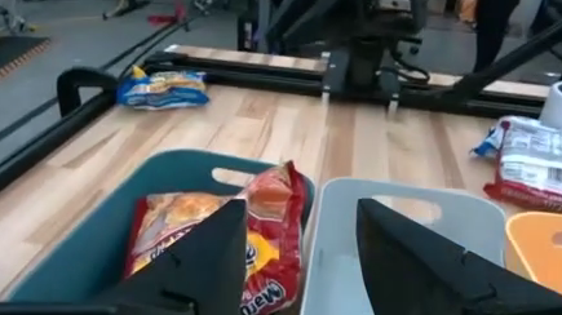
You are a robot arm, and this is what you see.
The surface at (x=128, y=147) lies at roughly 20.5 inches from the camera.
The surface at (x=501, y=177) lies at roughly 17.9 inches from the camera.
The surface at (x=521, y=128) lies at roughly 20.1 inches from the camera.
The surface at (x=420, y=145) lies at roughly 22.3 inches from the camera.
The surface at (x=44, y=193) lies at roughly 17.0 inches from the camera.
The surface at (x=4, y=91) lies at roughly 102.1 inches from the camera.
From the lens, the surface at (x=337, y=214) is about 14.2 inches away.
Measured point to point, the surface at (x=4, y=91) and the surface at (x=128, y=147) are 104.2 inches apart.
